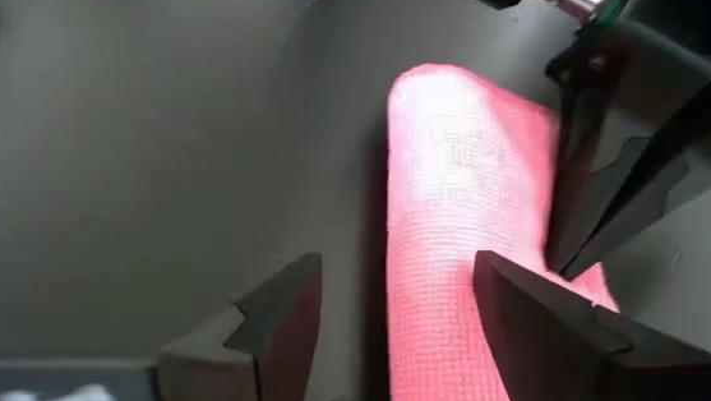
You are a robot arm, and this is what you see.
Looking through the camera, the point at (609, 41) is about 12cm away.
The 3D distance between the point at (401, 369) and the point at (295, 87) comes to 12cm.
In the real scene, the point at (609, 41) and the point at (640, 96) are separated by 2cm, point to point.
The scene depth at the point at (240, 204) is 14cm.
The point at (295, 87) is at a depth of 17cm.
The image puts the point at (101, 308) at a depth of 12cm.
The point at (401, 369) lies at roughly 11cm from the camera.
